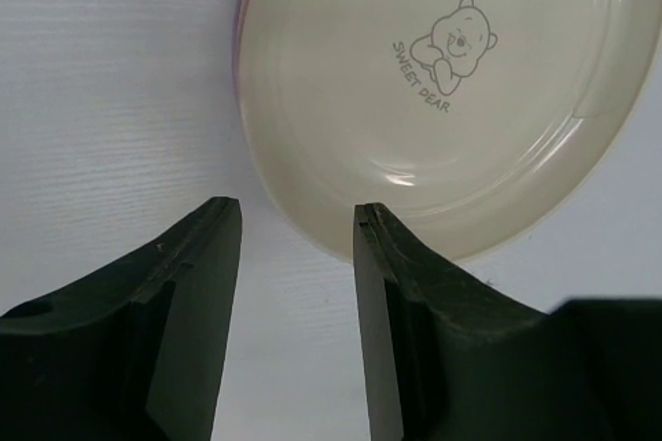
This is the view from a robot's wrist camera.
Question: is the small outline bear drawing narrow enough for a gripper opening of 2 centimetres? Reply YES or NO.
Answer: NO

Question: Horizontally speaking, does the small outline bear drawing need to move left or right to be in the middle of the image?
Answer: left

